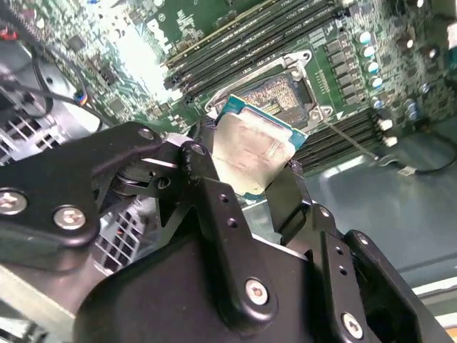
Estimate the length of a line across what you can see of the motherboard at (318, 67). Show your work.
Real span ~ 31.6 cm
Opposite edges: (79, 67), (448, 67)
Apparent span = 448 - 79 = 369 px
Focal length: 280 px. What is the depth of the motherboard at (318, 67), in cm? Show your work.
Depth = focal length * real span / apparent span = 280 * 31.6 / 369 = 24.0 cm
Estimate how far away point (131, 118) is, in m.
0.27
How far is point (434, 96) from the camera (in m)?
0.25
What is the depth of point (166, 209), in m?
0.11
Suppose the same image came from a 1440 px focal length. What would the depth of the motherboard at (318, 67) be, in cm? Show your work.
Depth = focal length * real span / apparent span = 1440 * 31.6 / 369 = 123.3 cm
